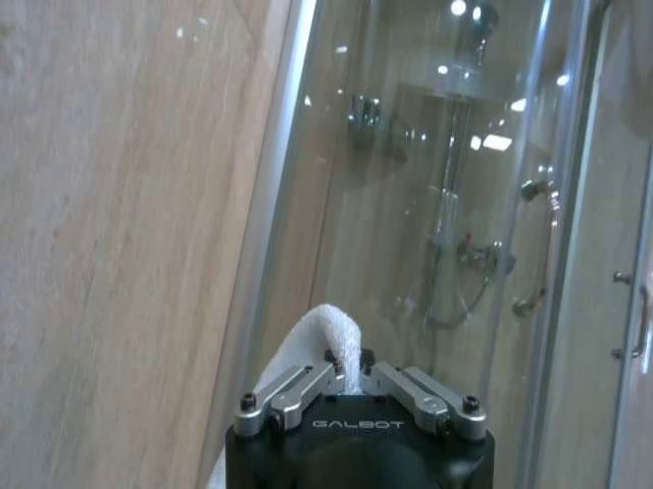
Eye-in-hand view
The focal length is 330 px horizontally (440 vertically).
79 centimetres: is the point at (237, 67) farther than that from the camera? No
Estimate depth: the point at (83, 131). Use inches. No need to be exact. Estimated at 9 inches.
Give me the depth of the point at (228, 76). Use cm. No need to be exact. It's 38 centimetres away.
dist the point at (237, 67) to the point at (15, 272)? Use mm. Just about 277 millimetres.
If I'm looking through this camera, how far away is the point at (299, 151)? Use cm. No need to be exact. It's about 52 centimetres away.
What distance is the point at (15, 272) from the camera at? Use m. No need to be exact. Around 0.20 metres.
